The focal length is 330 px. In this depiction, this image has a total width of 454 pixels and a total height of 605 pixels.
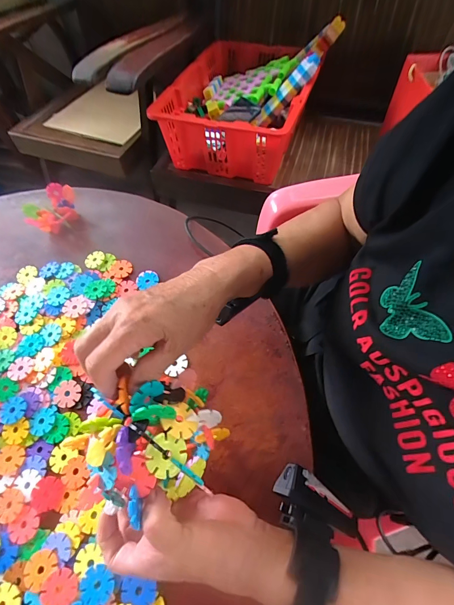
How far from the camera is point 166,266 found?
1.645 feet

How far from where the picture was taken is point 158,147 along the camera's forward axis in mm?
1021

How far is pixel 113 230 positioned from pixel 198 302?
348 millimetres

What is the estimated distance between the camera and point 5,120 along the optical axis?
3.516 ft

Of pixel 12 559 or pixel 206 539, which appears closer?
pixel 206 539

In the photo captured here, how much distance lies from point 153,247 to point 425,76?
783 millimetres

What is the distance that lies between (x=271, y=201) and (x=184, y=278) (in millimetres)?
299

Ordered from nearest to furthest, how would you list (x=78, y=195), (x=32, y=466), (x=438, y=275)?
(x=438, y=275) → (x=32, y=466) → (x=78, y=195)

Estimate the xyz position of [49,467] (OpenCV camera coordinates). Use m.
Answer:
(-0.197, 0.184, 0.364)

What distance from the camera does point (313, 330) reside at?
41.2cm

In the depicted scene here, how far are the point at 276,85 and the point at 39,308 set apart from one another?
0.785 m

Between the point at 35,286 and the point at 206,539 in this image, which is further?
the point at 35,286

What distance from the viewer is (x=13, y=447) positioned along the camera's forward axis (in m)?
0.374

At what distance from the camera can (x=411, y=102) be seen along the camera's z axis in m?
0.814

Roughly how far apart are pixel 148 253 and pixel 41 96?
92.3cm

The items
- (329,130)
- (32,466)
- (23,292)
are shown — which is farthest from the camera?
(329,130)

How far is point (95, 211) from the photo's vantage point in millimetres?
551

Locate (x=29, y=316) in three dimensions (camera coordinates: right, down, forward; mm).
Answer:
(-269, 20, 447)

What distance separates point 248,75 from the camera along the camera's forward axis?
910mm

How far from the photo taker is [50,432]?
1.249 ft

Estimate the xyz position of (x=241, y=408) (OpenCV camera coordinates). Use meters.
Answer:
(0.017, 0.123, 0.380)

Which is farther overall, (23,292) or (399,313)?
(23,292)

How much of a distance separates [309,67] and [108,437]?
882 millimetres
